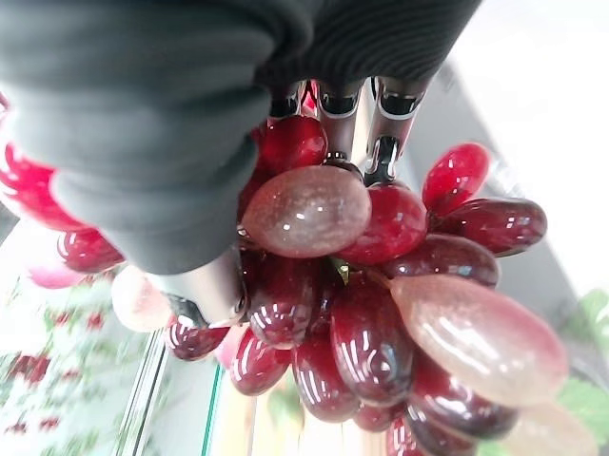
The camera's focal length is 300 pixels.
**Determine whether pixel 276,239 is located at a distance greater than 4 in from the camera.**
No.

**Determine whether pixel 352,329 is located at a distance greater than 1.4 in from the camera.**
Yes.

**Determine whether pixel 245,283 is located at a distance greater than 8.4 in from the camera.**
No.

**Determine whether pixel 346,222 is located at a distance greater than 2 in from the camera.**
Yes.

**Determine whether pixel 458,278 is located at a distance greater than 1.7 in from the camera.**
Yes.

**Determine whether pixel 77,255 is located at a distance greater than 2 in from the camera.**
Yes.

